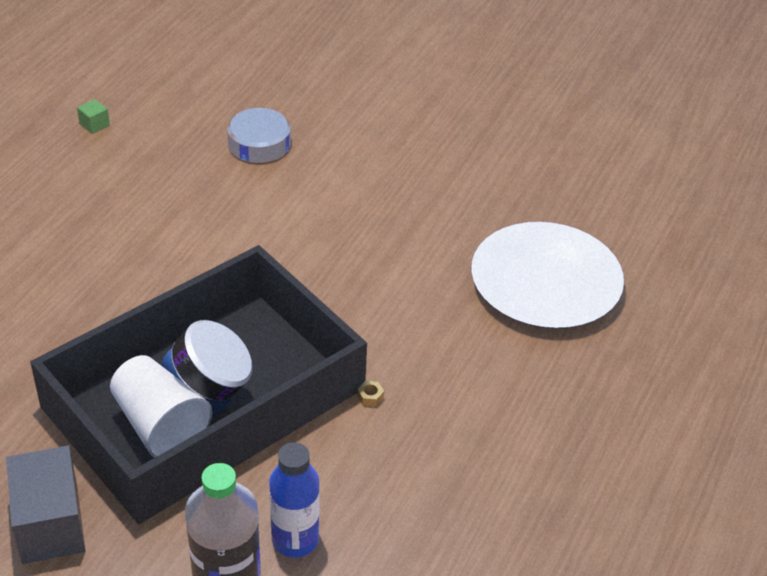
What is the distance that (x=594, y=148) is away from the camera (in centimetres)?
181.0

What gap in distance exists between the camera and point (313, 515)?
1.282 meters

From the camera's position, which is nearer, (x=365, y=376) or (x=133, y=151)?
(x=365, y=376)

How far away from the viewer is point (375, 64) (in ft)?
6.350

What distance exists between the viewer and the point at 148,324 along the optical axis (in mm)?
1471

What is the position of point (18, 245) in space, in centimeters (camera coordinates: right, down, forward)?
(-45.4, -5.3, 162.7)

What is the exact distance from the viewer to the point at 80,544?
1301mm

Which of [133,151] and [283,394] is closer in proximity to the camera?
[283,394]

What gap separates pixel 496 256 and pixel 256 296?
303 millimetres

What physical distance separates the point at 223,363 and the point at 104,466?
16.1 centimetres

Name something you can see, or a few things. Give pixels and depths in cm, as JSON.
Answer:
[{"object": "plate", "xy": [547, 274], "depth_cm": 161.9}, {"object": "can", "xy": [211, 360], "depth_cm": 137.0}]

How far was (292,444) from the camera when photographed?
4.095ft

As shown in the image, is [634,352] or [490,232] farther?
[490,232]

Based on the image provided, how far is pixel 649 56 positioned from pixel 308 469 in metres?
1.013

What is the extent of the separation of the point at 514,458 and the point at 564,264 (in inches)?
12.47

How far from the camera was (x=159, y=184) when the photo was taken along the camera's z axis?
1.721 meters

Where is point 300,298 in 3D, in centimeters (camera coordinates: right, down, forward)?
(-9.4, 1.2, 148.9)

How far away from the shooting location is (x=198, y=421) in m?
1.408
